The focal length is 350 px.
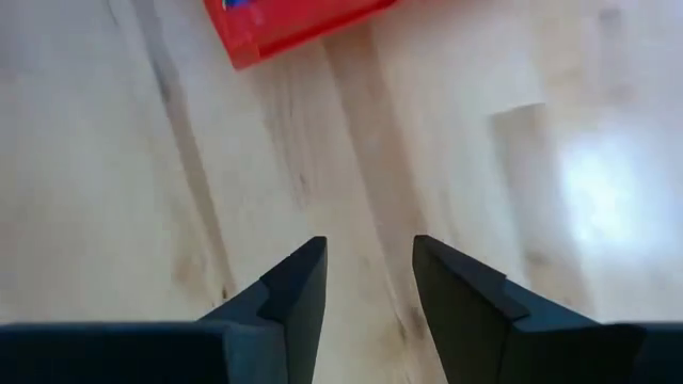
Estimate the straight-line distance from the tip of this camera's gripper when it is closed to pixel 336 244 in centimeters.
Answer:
8.1

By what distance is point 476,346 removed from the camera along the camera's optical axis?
0.070 metres

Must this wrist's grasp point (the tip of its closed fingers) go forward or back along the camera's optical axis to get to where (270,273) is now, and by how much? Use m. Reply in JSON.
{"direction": "back", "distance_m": 0.032}

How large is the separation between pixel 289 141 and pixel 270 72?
0.036m

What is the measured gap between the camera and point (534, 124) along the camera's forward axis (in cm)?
21.6

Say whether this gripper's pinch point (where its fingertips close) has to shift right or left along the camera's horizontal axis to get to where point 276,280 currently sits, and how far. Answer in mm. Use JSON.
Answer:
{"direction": "left", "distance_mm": 24}

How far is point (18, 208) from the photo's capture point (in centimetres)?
15.4

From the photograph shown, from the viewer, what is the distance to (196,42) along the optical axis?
0.169 meters

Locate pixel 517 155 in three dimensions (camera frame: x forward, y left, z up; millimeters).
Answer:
(214, -109, 24)

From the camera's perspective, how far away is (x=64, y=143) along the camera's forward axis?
0.157 metres

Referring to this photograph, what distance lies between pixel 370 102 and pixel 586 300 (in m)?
0.196

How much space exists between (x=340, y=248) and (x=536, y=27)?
0.597 feet

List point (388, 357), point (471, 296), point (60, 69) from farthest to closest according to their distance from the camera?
point (388, 357) > point (60, 69) > point (471, 296)

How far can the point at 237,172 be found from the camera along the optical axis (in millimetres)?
175

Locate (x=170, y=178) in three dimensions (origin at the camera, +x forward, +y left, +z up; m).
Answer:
(0.168, 0.083, 0.007)

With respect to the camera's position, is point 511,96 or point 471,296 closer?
point 471,296

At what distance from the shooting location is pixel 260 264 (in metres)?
0.179

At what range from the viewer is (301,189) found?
0.183m

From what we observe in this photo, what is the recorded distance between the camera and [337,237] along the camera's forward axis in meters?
0.188

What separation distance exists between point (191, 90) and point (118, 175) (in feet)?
0.174

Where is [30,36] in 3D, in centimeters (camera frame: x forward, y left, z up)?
(15.3, 13.8, 7.0)

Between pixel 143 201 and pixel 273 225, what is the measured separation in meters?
0.063

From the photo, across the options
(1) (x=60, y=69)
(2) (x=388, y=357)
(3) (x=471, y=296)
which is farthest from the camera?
(2) (x=388, y=357)

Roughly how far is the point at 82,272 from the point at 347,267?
127mm

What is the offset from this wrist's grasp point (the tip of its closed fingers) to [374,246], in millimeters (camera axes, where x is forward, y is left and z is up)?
(84, -8, -11)

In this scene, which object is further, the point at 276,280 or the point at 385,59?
the point at 385,59

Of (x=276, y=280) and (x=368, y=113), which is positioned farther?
(x=368, y=113)
